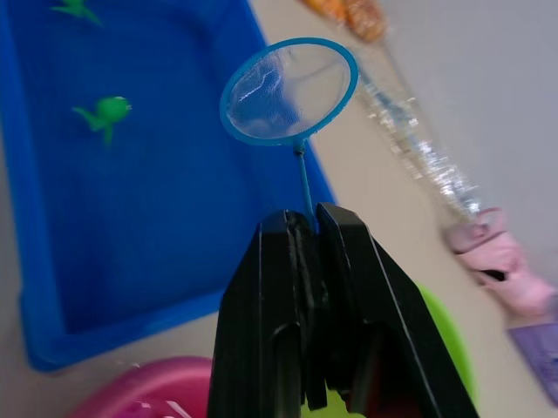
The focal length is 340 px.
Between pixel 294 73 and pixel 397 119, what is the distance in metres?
0.44

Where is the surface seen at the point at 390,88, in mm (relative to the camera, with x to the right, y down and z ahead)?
(203, -216, 621)

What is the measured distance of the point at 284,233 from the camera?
7.2 centimetres

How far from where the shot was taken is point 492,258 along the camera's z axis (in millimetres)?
503

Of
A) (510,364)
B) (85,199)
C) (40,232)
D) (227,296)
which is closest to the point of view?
(227,296)

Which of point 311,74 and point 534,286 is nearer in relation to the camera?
point 311,74

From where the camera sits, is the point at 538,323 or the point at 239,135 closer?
the point at 239,135

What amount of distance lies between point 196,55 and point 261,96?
0.17 meters

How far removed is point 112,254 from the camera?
0.695 feet

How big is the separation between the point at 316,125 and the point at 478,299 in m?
0.48

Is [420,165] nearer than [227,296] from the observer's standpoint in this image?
No

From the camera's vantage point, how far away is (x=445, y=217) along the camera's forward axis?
21.82 inches

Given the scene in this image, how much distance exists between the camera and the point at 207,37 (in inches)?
12.99

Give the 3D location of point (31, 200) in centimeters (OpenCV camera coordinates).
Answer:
(-11.0, -0.3, 14.9)

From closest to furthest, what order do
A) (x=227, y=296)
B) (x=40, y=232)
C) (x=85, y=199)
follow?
(x=227, y=296) < (x=40, y=232) < (x=85, y=199)

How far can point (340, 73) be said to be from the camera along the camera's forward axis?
0.586 ft

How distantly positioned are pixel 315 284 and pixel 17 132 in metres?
0.17

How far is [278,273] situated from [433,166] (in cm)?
58.5

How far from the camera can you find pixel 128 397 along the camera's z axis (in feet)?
0.46

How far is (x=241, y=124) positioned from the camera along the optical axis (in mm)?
185

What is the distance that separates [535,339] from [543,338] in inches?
0.40

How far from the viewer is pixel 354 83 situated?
17.3 cm

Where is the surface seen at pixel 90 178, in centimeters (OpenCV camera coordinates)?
(-12.4, -1.9, 22.2)
